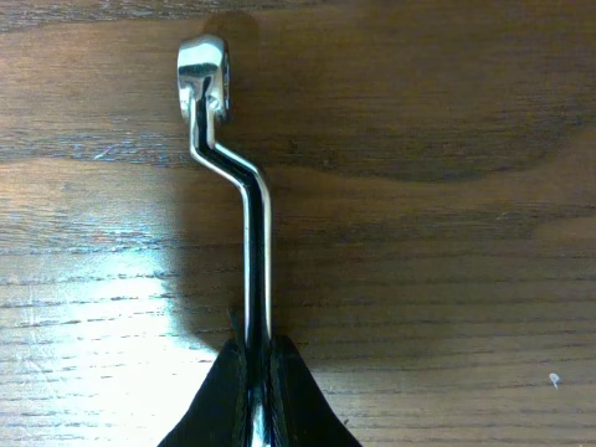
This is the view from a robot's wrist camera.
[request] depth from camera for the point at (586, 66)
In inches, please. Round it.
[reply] Roughly 3 inches.
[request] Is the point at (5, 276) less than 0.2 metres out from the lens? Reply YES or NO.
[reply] YES.
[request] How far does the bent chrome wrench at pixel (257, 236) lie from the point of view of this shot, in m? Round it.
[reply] Roughly 0.09 metres.
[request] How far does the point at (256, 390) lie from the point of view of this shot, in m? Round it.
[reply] Roughly 0.08 metres.
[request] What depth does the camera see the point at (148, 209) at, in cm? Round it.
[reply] Roughly 9 centimetres.
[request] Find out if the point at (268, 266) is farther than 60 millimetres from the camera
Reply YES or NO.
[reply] YES.
